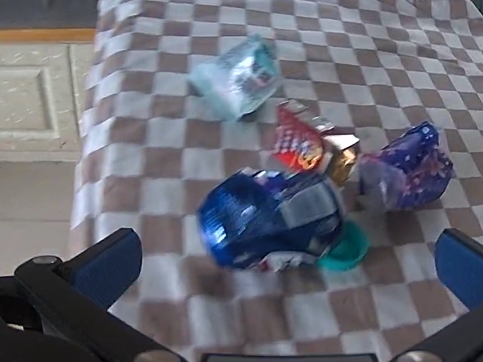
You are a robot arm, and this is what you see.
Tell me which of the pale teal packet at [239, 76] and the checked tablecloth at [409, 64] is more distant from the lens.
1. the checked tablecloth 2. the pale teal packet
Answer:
1
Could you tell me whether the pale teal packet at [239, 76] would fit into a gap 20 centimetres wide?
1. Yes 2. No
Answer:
1
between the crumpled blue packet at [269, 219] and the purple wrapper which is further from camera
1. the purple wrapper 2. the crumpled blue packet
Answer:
1
